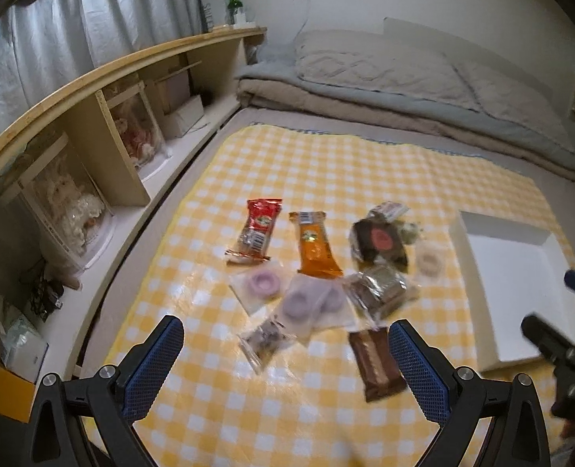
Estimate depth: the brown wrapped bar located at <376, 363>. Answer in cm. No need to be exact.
26 centimetres
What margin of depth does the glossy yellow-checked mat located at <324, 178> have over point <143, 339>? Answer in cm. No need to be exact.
24 centimetres
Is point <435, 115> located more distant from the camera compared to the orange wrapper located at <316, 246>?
yes
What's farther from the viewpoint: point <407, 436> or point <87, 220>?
point <87, 220>
